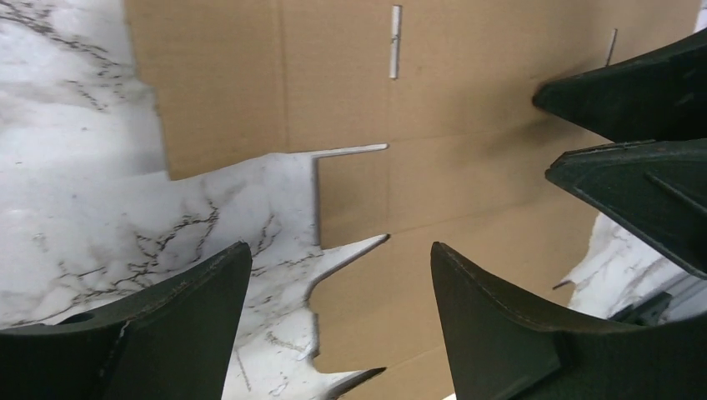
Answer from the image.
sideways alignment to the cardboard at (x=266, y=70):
left: 2.7 cm
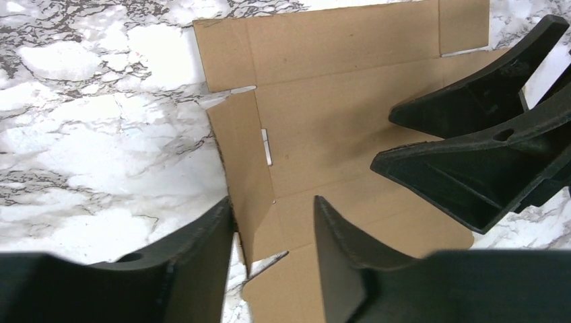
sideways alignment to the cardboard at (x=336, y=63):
right: 4.7 cm
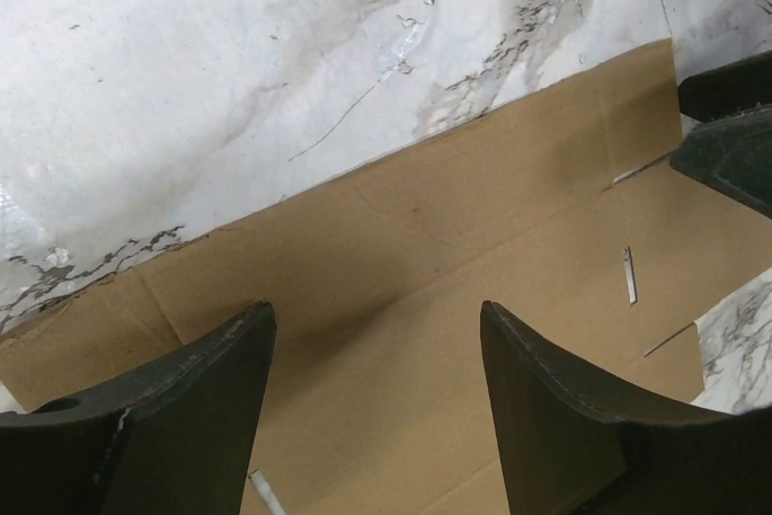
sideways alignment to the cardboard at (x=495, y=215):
right: 4.3 cm
